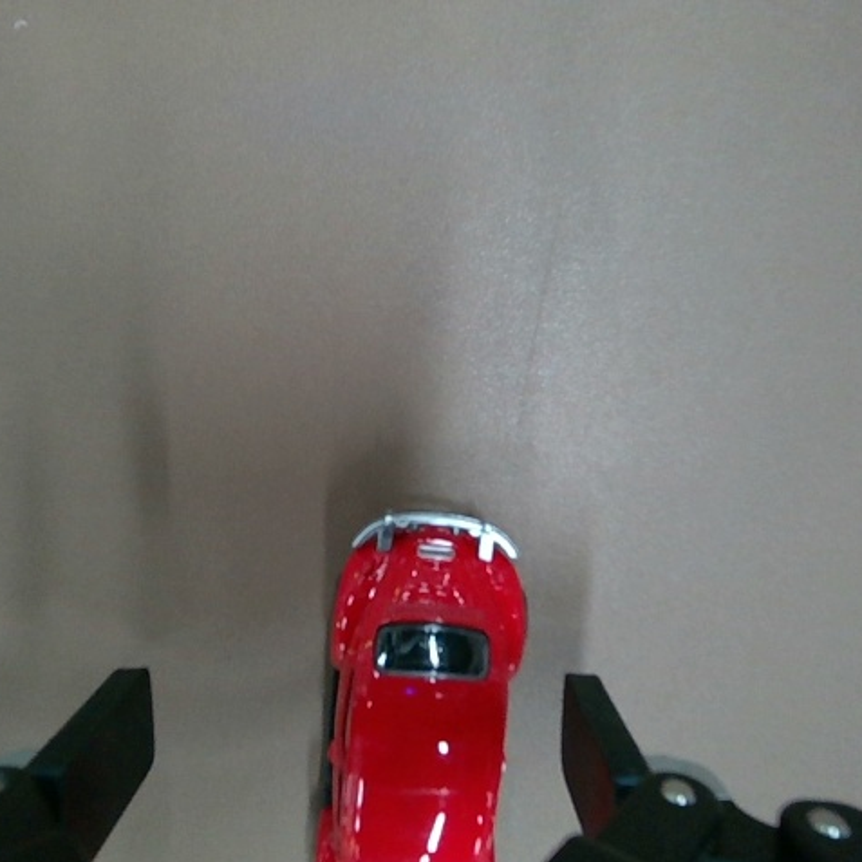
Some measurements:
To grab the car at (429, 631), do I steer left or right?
Going by the photo, right.
